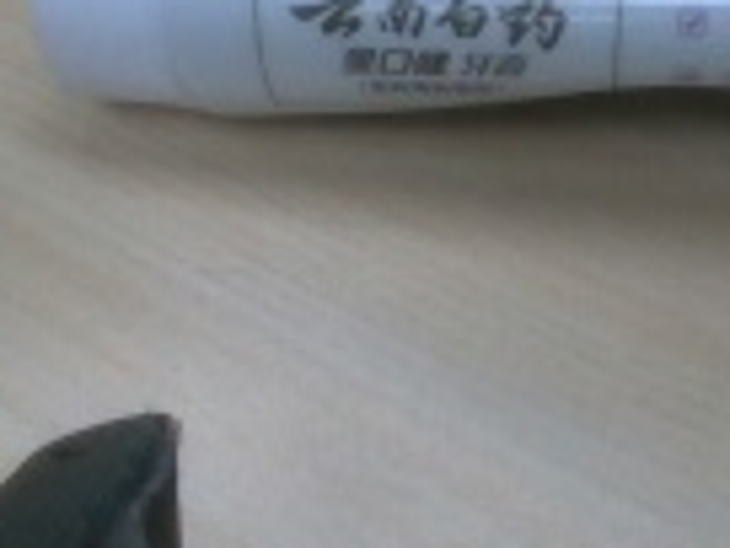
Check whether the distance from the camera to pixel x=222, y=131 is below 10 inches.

yes

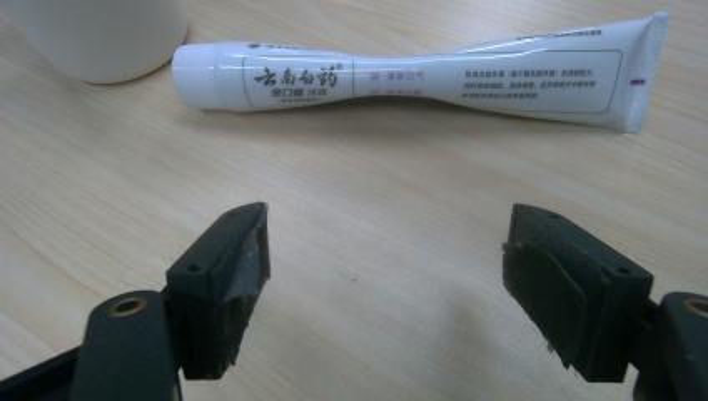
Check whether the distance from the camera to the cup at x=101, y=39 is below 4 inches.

no

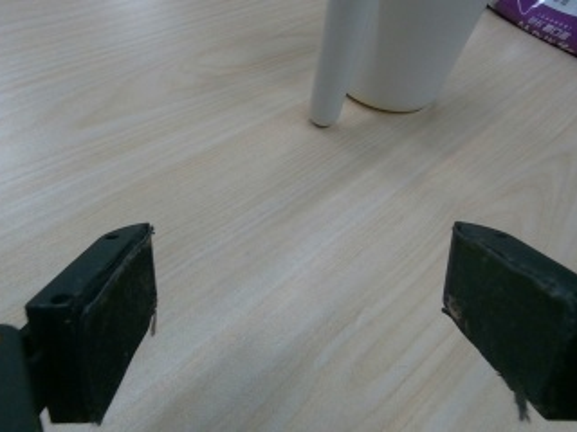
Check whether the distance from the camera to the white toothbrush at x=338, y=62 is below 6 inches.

no

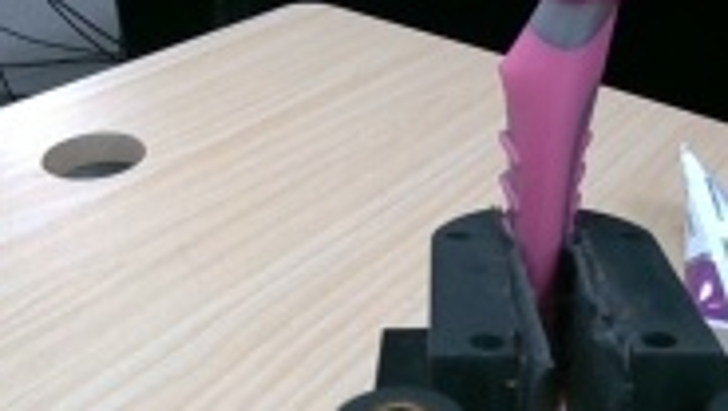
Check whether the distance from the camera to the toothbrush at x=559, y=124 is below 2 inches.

no

